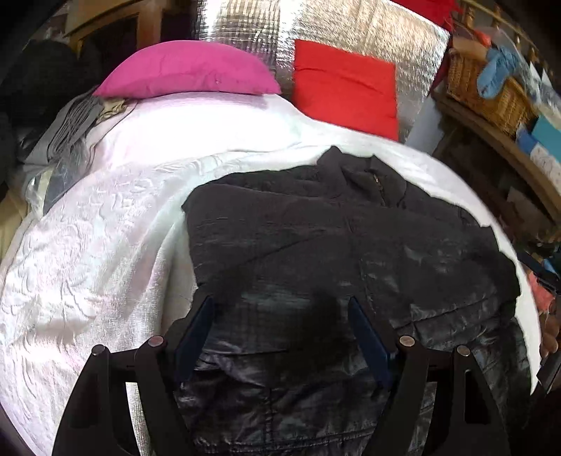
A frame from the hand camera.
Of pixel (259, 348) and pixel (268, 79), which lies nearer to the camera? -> pixel (259, 348)
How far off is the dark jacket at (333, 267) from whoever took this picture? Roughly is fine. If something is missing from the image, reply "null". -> about 16 cm
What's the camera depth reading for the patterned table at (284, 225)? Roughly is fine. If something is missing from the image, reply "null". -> null
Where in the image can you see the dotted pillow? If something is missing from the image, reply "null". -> null
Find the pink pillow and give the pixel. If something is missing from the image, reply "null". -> (189, 70)
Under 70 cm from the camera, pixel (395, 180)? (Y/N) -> Y
